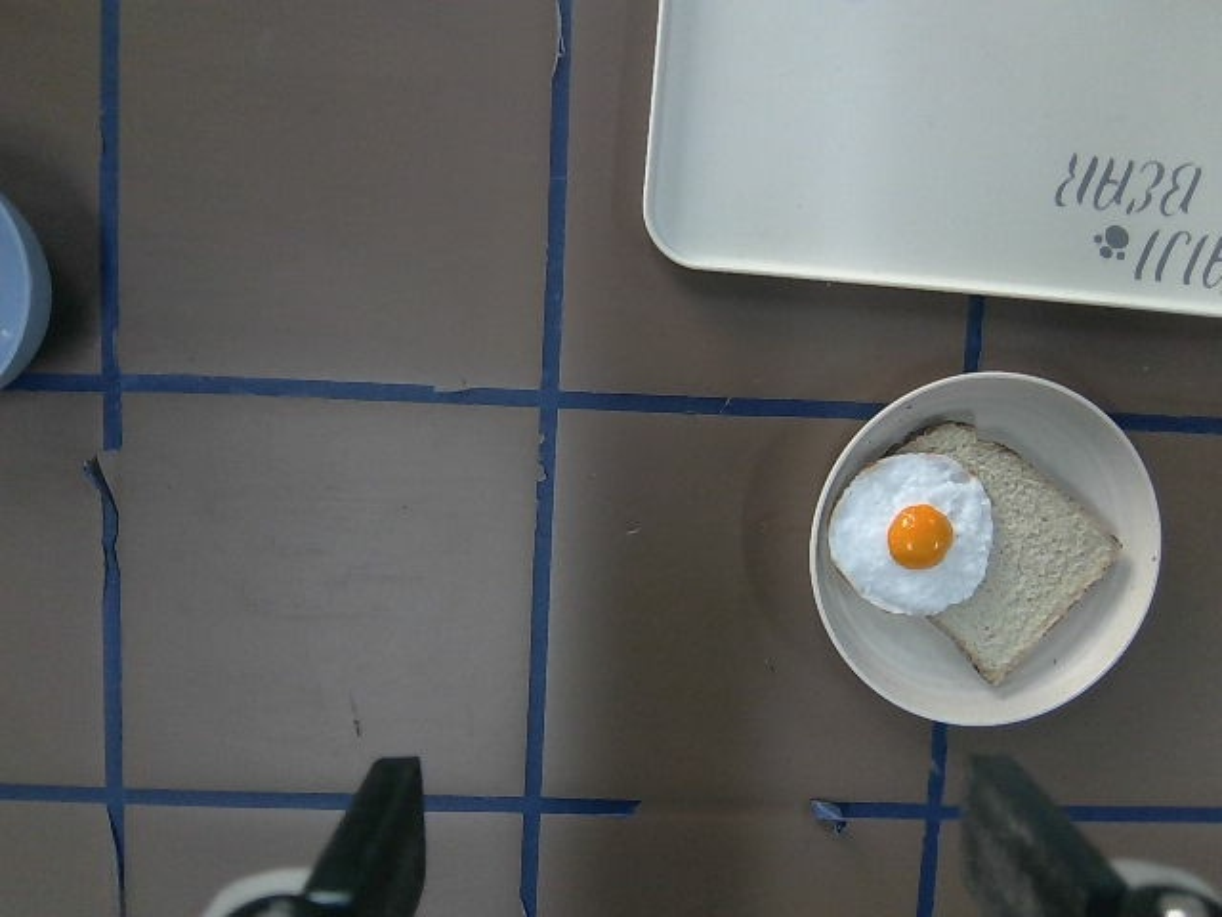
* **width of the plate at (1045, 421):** 0.20 m
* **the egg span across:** 0.09 m
